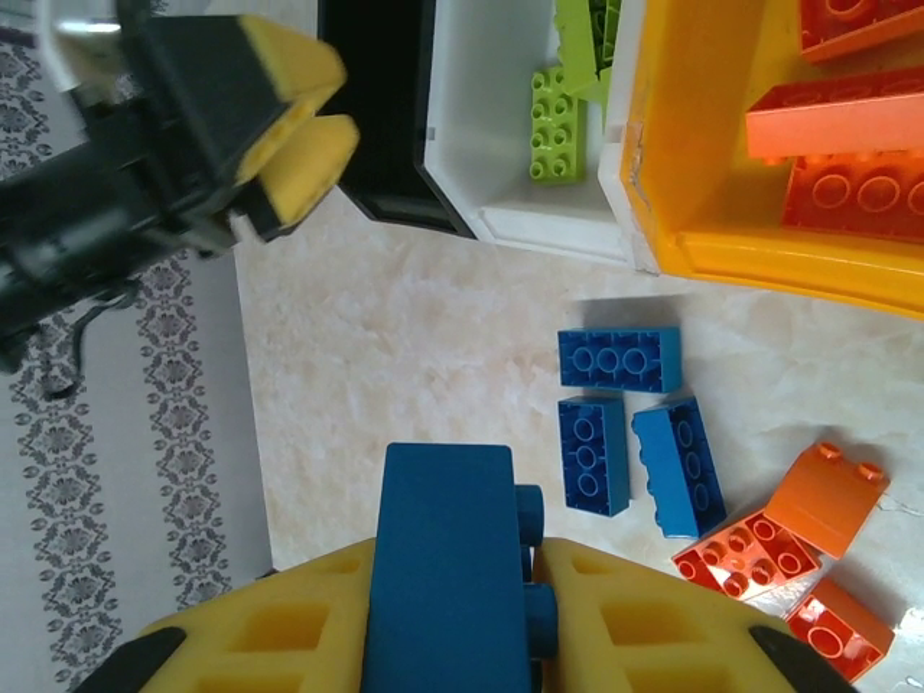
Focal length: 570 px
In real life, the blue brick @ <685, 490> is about 64 millimetres long.
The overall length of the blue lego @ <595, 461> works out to 66 millimetres.
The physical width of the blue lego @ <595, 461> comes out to 37 millimetres.
